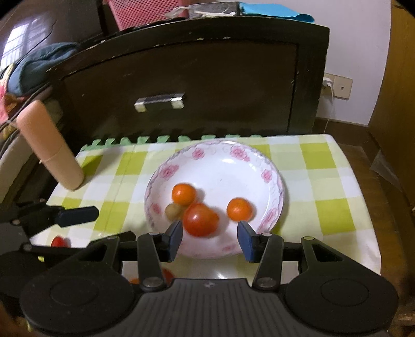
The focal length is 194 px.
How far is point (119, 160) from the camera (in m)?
0.354
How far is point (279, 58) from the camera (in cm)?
22.8
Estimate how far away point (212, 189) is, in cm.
27.8
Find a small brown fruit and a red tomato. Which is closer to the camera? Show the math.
Small brown fruit: pixel (174, 211), depth ≈ 23.7 cm
Red tomato: pixel (200, 219), depth ≈ 21.1 cm
Compare the depths: 21.1 < 23.7
Answer: red tomato
